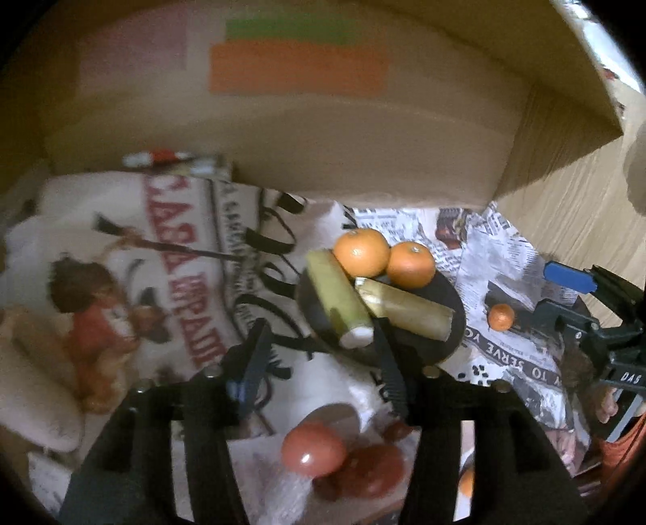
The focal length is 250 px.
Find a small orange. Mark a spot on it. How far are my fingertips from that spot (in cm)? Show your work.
Where the fingertips would meet: at (322, 325), depth ≈ 13.1 cm
Small orange: at (362, 250), depth ≈ 26.6 cm
Forward = object depth − fingertip depth = 26.6 − 13.1 = 13.5 cm
Right of the fingertips ≈ 4.3 cm
Down from the fingertips ≈ -4.6 cm
Distance = √(forward² + right² + down²) = √(13.5² + 4.3² + (-4.6)²) = 14.9 cm
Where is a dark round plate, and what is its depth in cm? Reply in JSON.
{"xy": [438, 290], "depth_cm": 29.3}
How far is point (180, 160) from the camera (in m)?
0.224
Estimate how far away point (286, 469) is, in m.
0.142
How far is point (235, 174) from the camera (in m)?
0.284
